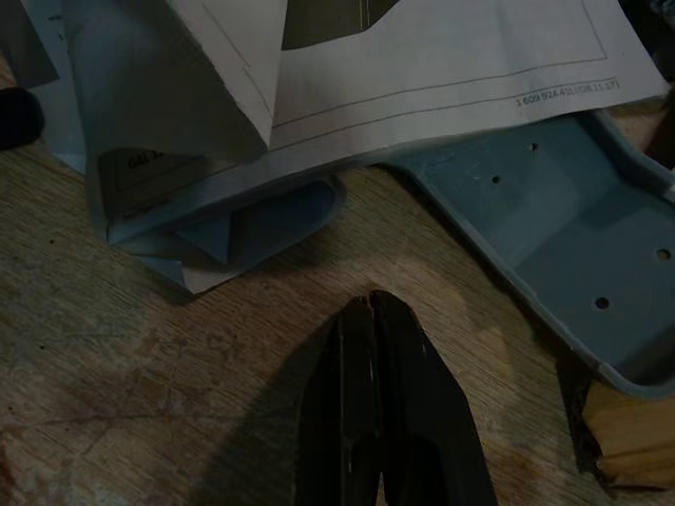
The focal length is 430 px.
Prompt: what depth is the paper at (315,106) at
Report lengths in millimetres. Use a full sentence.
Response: From where the picture was taken, the paper at (315,106) is about 90 millimetres away.

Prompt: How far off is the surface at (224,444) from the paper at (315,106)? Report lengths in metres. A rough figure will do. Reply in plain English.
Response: Straight-line distance, the paper at (315,106) to the surface at (224,444): 0.08 metres.

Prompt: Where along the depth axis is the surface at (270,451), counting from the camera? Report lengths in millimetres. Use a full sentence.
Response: The depth of the surface at (270,451) is 99 millimetres.

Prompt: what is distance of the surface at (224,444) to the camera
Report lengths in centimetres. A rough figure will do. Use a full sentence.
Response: The distance from the camera to the surface at (224,444) is 10 centimetres.

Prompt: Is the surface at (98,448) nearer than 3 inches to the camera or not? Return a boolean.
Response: false

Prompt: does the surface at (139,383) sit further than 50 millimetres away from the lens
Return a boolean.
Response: true

